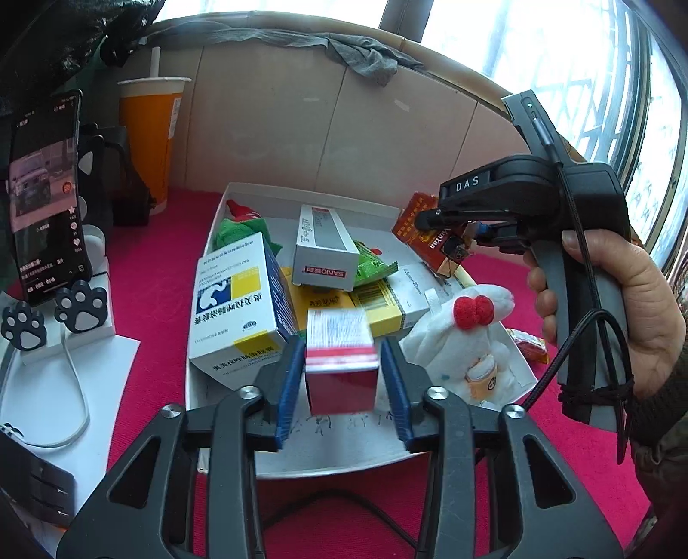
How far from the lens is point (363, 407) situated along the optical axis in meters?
0.113

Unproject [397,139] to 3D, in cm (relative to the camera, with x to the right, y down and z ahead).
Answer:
(7.9, -19.8, 32.7)

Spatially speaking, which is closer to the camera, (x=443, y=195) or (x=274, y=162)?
(x=443, y=195)

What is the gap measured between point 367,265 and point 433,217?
0.070 meters

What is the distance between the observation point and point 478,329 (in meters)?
0.145

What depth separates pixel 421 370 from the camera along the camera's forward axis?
9.3cm

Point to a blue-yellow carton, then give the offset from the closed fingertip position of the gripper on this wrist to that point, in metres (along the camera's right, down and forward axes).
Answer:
(237, 301), offset (-0.053, -0.025, -0.003)

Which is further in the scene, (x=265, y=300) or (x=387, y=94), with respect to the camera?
(x=387, y=94)

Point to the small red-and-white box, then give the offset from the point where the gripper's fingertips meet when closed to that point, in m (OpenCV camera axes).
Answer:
(342, 357), offset (0.001, -0.004, -0.024)

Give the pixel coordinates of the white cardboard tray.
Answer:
(224, 207)

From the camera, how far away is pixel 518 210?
0.119 meters

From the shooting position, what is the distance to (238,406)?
70 millimetres

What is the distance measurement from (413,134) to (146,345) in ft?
1.282

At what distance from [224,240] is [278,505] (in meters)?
0.191

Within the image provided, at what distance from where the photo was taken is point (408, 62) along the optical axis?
0.262 meters

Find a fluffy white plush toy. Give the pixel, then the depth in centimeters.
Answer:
[465, 340], 14.2 centimeters

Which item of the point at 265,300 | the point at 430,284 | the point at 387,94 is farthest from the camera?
the point at 387,94

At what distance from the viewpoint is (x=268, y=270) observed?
5.67 inches

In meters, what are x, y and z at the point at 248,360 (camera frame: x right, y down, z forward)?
(-0.046, 0.039, 0.123)

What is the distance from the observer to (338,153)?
13.11 inches

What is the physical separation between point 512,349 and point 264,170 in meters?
0.368
